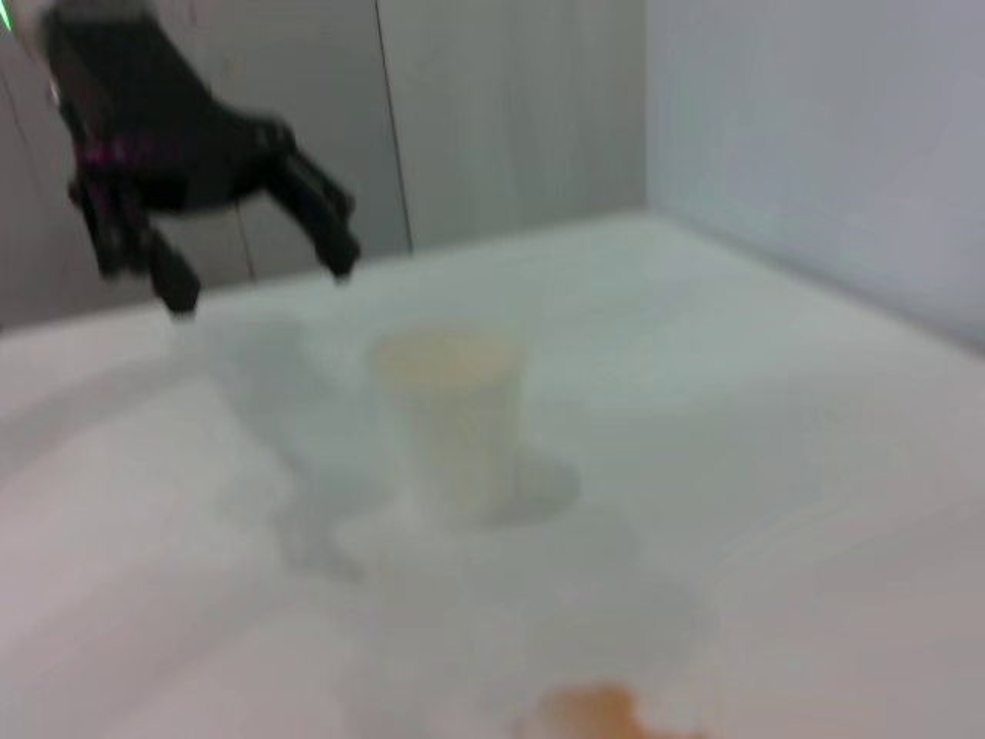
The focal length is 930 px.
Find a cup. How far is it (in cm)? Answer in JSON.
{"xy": [436, 373], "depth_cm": 44.5}
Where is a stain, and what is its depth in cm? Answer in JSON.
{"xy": [593, 712], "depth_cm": 33.8}
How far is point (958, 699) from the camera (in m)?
0.333
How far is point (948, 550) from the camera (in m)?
0.411
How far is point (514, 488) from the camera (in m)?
0.455
